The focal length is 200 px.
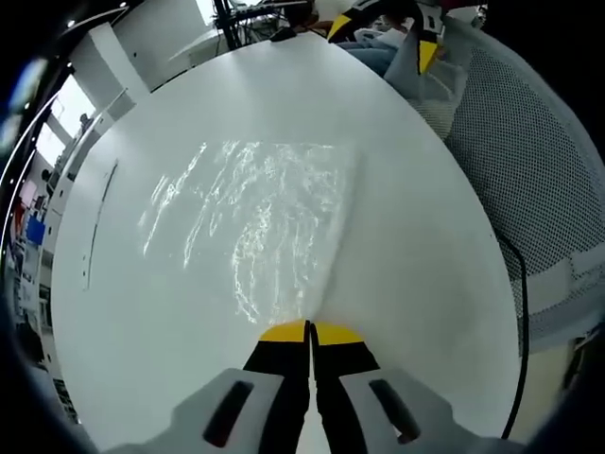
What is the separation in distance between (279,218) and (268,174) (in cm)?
5.1

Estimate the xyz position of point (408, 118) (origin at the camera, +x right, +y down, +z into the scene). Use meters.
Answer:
(0.129, -0.138, 0.203)

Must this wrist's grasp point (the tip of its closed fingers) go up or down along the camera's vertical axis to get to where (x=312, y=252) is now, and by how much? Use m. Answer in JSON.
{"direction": "up", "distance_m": 0.031}

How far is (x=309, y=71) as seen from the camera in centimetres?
28.2

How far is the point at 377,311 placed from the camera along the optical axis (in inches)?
5.15

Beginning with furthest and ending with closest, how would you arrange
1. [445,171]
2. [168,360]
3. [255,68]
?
1. [255,68]
2. [445,171]
3. [168,360]

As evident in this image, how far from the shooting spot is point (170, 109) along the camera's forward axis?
1.068ft

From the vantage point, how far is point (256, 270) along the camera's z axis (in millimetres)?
155

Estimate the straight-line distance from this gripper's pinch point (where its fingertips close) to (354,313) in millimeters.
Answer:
40

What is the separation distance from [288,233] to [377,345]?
0.372ft

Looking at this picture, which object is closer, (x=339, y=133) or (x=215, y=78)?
(x=339, y=133)

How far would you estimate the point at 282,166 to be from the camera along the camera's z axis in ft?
0.633

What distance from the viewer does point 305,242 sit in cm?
15.9

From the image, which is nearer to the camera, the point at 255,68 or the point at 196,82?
the point at 255,68

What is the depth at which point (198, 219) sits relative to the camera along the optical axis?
18.3 centimetres

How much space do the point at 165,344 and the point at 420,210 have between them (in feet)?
0.898

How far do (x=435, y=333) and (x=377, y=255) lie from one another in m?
0.082

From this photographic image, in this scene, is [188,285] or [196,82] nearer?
[188,285]

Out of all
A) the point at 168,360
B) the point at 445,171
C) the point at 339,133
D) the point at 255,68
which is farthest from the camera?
the point at 255,68

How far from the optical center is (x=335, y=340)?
3.22 inches

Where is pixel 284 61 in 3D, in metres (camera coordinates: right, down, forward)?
(-0.051, -0.363, 0.324)

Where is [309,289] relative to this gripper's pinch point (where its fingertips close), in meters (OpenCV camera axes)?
(0.004, -0.004, 0.020)

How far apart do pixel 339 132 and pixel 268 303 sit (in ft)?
0.606

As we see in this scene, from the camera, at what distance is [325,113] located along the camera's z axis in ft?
0.723

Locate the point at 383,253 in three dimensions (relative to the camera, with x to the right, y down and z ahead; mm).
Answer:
(59, 20, 147)

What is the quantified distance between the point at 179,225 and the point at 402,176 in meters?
0.234

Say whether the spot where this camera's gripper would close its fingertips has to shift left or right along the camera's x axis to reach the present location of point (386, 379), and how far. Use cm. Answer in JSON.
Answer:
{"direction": "right", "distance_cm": 2.9}
